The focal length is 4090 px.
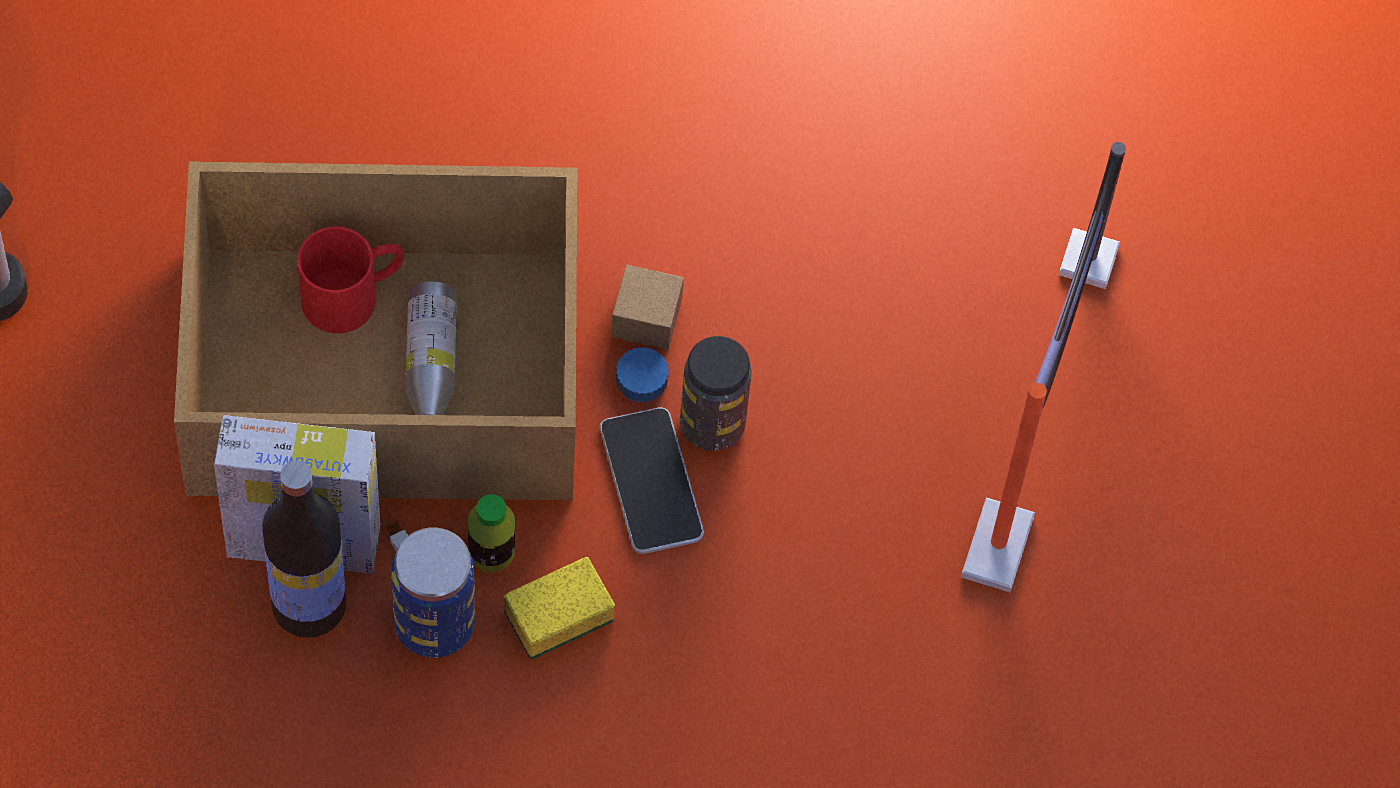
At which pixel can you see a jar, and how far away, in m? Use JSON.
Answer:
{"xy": [715, 393], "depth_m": 4.156}

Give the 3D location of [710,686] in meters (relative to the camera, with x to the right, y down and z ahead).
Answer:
(0.011, 0.297, 4.151)

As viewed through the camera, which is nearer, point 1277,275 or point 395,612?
point 395,612

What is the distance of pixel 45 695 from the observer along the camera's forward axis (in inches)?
162.01

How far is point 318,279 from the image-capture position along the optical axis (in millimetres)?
4337

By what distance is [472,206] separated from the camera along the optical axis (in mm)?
4273

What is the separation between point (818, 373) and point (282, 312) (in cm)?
57.1

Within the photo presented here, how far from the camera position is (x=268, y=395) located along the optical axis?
14.030 ft

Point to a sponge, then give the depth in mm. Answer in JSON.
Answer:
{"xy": [559, 608], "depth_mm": 4140}

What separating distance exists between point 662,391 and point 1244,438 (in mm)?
615

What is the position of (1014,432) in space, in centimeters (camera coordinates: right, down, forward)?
(33.1, 4.1, 429.8)

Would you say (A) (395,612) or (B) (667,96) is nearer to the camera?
(A) (395,612)

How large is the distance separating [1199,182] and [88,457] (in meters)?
1.232

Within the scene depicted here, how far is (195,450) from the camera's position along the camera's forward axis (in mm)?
4129

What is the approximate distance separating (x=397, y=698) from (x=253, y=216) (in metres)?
0.544

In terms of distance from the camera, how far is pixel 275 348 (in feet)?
14.113

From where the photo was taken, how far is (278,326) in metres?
4.314

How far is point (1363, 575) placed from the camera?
4.240 m
